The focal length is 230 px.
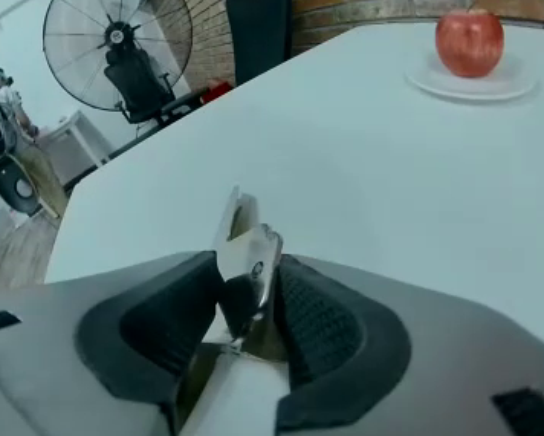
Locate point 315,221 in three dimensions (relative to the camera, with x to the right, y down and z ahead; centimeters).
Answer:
(3.2, 0.3, 17.2)

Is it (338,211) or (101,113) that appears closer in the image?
(338,211)

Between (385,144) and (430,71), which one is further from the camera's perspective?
(430,71)

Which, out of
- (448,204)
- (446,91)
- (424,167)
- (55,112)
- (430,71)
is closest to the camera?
(448,204)

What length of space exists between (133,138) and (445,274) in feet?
10.017

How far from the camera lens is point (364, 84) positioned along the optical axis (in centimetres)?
26.8

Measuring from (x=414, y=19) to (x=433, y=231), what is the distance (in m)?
0.582

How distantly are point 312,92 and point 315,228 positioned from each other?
0.763ft

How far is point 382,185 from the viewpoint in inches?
6.66

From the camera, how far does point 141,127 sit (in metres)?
2.323

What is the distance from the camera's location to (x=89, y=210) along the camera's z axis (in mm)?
279

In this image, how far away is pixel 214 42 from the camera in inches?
45.55

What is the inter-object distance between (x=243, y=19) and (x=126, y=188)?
30.88 inches

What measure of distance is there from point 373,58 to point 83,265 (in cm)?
50.4

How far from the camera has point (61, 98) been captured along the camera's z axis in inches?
67.46

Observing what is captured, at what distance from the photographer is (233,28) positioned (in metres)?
0.737

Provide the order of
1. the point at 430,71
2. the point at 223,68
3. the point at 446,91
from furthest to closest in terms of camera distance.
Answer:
the point at 223,68 → the point at 430,71 → the point at 446,91

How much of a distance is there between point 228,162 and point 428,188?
7.79 inches

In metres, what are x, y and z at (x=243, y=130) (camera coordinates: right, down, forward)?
(-0.037, -0.116, 0.294)

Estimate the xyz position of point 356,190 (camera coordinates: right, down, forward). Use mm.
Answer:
(65, -19, 175)

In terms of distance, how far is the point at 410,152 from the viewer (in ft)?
0.580

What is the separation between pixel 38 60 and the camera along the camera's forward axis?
1.341 meters

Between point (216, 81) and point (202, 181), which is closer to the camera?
point (202, 181)
